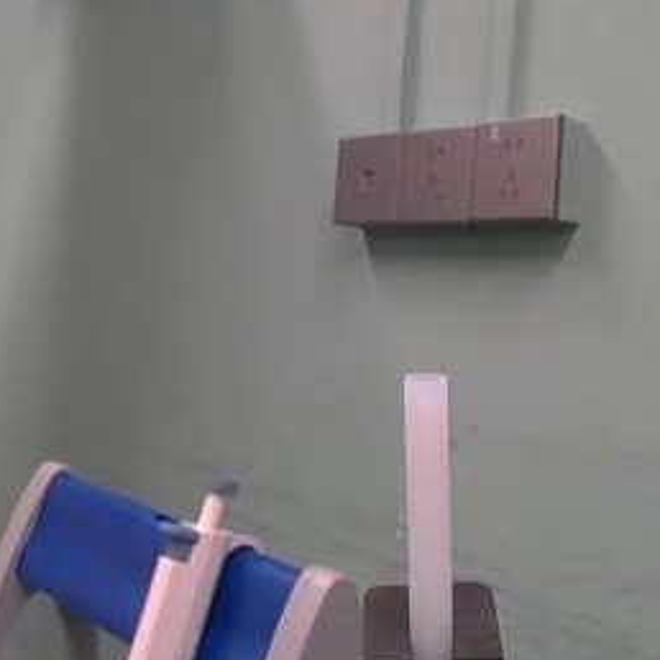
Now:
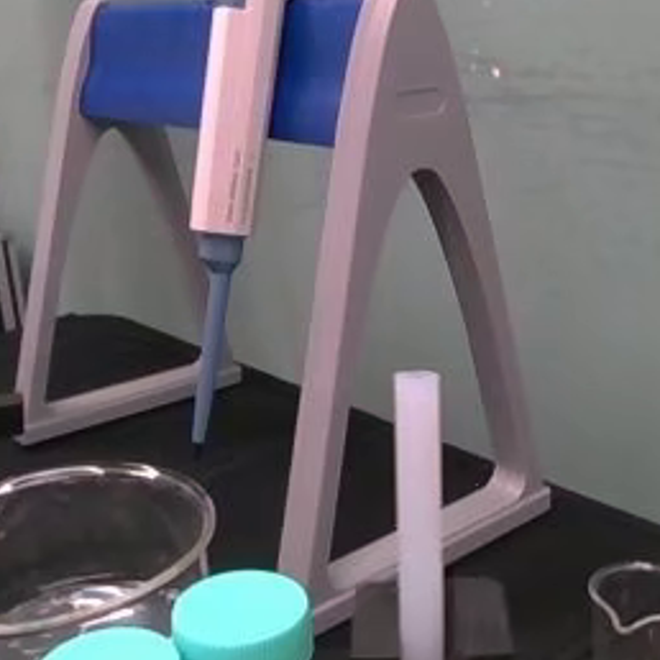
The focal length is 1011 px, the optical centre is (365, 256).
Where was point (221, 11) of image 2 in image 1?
[166, 562]
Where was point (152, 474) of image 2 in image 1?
out of view
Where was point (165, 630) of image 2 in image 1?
out of view
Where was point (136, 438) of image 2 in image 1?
out of view
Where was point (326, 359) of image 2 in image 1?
out of view
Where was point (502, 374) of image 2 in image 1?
out of view
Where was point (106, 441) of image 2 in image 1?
out of view
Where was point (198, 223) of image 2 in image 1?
out of view
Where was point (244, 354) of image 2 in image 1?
out of view
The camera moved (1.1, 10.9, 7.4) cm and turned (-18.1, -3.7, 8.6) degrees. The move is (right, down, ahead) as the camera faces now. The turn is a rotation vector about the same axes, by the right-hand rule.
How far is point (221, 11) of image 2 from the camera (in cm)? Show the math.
Same point in image 1: (166, 562)
Lens distortion: small
Corrected for the turn = (166, 562) rotated by (18.1, 3.7, -8.6) degrees = (263, 253)
Parallax in y = 253 - 11 = 242 px
Pixels from centre = 253 - 256 = -3 px
Depth = (focal length * move down - pixels from centre * move ahead) / parallax = (1011 * 10.9 - (-3) * 7.4) / 242 = (11019.9 - (-22.2)) / 242 = 11042.1 / 242 = 45.6 cm
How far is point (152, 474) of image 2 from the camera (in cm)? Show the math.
Same point in image 1: out of view, so can't triangulate
Estimated depth ~ 33.0 cm
